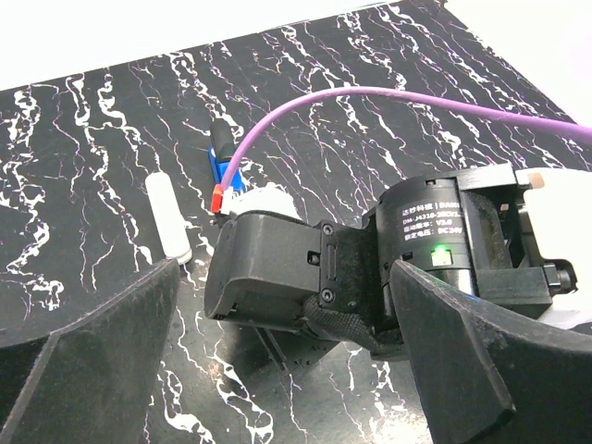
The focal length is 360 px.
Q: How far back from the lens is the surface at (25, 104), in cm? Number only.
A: 51.9
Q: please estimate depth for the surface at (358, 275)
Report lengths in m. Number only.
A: 0.198
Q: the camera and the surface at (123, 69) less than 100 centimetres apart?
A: yep
